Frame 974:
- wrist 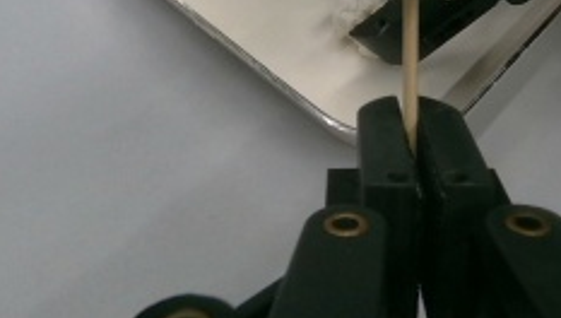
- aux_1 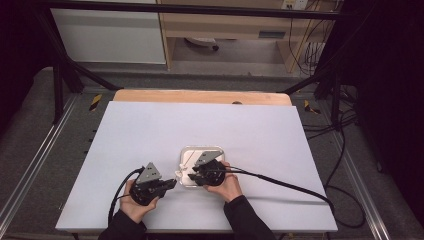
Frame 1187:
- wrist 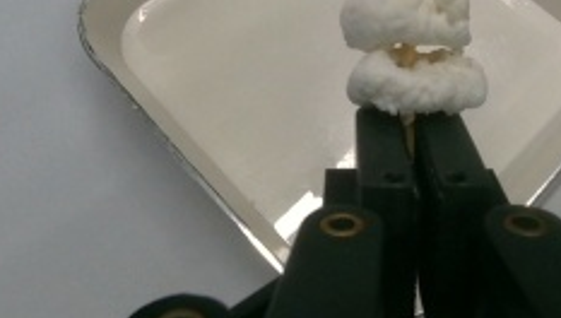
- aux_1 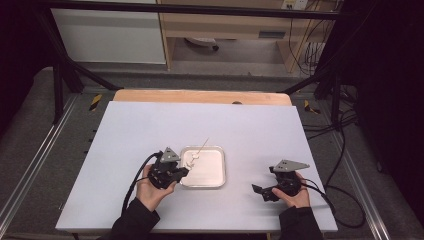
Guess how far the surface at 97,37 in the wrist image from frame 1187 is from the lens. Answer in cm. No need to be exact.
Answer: 17 centimetres
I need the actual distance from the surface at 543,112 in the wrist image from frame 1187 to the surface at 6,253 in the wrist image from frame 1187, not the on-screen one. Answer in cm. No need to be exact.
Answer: 17 centimetres
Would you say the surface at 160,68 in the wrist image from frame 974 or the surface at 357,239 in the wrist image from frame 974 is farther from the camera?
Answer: the surface at 160,68 in the wrist image from frame 974
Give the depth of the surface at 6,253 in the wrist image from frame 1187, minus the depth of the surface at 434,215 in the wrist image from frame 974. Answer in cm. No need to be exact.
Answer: 9 centimetres
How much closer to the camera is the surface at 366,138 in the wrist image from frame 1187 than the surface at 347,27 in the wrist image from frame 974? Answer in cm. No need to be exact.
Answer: 8 centimetres
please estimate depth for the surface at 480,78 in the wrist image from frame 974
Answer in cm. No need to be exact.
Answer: 17 centimetres
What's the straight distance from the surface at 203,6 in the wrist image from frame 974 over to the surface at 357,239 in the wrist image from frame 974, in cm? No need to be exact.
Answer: 14 centimetres
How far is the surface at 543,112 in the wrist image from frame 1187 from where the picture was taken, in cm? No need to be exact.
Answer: 17 centimetres
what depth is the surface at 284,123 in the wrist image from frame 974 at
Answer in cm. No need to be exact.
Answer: 16 centimetres
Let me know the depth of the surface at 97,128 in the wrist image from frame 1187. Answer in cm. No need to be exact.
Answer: 18 centimetres
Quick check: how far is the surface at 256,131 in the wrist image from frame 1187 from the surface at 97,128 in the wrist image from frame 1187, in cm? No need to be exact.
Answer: 5 centimetres
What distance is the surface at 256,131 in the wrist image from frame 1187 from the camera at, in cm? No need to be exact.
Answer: 17 centimetres
